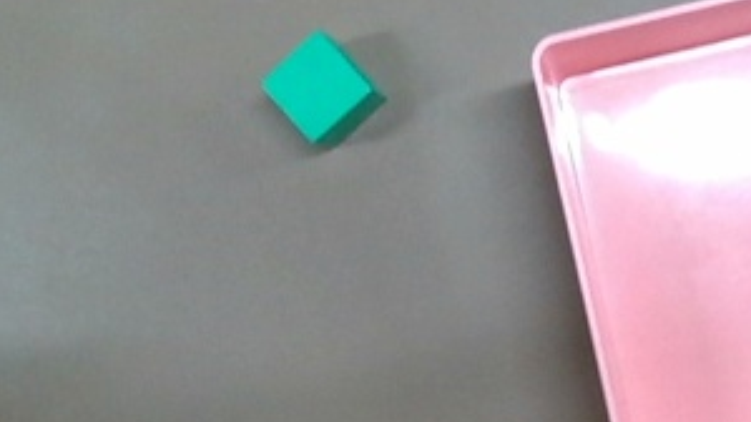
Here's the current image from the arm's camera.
the green cube located at (320,86) width estimate: 6 cm.
